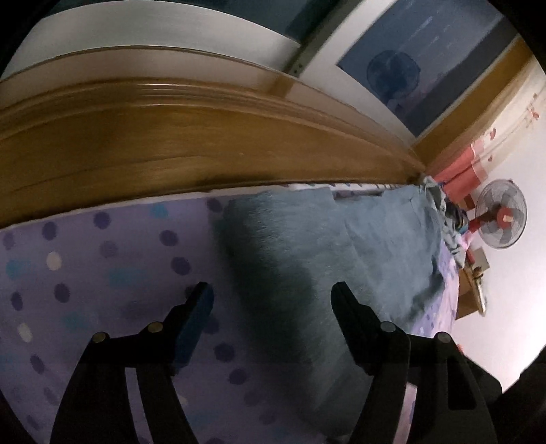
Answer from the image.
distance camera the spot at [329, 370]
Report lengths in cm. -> 11.0 cm
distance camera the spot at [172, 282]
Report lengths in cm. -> 10.6 cm
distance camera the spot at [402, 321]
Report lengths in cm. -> 19.7 cm
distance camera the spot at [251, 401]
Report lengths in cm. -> 9.0 cm
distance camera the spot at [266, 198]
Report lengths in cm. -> 12.2 cm
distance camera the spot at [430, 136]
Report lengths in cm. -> 56.9 cm
